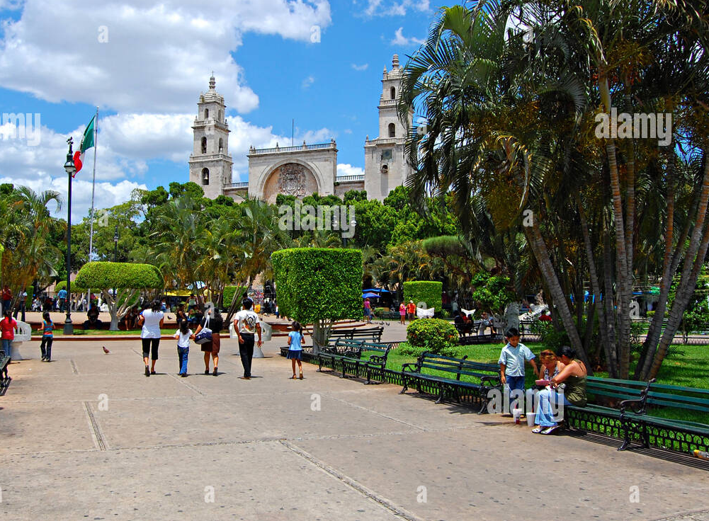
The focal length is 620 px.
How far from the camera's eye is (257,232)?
23.8m

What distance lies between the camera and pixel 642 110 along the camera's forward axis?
9645mm

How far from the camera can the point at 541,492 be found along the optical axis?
5.31m

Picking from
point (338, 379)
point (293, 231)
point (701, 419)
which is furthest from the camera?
point (293, 231)

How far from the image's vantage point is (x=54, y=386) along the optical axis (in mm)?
10794

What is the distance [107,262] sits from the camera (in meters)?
24.3

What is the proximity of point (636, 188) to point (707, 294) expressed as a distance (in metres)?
16.3

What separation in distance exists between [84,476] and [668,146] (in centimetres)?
914

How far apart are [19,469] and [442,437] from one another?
4.51 meters

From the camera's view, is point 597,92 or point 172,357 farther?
point 172,357

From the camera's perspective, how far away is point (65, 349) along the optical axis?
18669mm

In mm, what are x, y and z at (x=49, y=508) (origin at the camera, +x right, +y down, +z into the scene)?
(-2258, 1841, 4509)

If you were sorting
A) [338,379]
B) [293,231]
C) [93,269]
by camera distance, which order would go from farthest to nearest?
1. [293,231]
2. [93,269]
3. [338,379]

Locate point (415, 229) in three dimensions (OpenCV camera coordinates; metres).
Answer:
(4.87, -2.49, 50.55)

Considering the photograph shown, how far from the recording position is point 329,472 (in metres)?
5.76

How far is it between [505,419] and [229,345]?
13973 mm

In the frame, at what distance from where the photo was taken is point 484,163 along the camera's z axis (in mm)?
10197

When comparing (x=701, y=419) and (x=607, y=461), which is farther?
(x=701, y=419)

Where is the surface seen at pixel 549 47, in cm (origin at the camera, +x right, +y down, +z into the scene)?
(296, -324, 962)

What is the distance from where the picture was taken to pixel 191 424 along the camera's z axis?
7796 millimetres

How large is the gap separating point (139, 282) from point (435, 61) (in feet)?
59.5

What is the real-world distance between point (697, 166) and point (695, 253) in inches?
93.8

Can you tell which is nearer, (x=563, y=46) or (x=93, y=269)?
(x=563, y=46)
